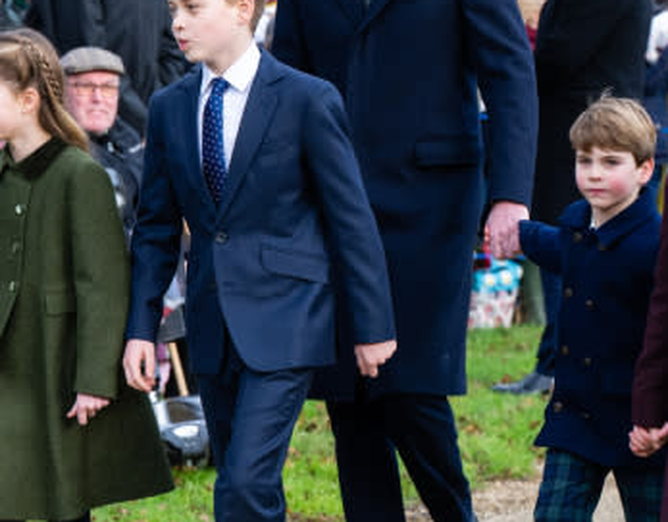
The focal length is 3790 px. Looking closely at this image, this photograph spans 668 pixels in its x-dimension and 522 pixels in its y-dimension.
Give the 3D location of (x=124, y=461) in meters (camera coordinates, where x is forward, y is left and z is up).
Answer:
(9.63, 0.53, -0.51)

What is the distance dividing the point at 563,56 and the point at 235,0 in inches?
275

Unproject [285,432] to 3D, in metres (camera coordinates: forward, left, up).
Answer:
(8.98, 0.11, -0.41)

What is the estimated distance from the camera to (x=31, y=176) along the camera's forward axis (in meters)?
9.67

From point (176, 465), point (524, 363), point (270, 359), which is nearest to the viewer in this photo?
point (270, 359)

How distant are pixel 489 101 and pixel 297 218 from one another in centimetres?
141

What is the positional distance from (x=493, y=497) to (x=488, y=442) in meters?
1.45

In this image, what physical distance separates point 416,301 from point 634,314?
955 millimetres

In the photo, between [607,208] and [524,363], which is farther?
[524,363]

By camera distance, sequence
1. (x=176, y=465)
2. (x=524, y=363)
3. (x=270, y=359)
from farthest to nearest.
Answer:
(x=524, y=363), (x=176, y=465), (x=270, y=359)

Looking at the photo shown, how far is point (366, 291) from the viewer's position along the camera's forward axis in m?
9.17

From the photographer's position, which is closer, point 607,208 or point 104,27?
point 607,208

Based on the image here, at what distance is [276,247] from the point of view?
357 inches

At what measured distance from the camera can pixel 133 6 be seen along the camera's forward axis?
15.6 m

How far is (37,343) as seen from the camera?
31.2 ft

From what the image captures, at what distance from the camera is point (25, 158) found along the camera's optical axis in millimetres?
9728

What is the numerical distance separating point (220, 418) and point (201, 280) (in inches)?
13.8

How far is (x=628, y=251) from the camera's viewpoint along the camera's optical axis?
959 cm

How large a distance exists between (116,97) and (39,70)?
194 inches

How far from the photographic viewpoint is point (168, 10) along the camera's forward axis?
16.2 meters

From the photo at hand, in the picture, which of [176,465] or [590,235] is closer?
[590,235]

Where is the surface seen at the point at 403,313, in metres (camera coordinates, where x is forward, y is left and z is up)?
(10.33, -0.19, -0.14)

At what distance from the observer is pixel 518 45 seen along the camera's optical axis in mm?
10331
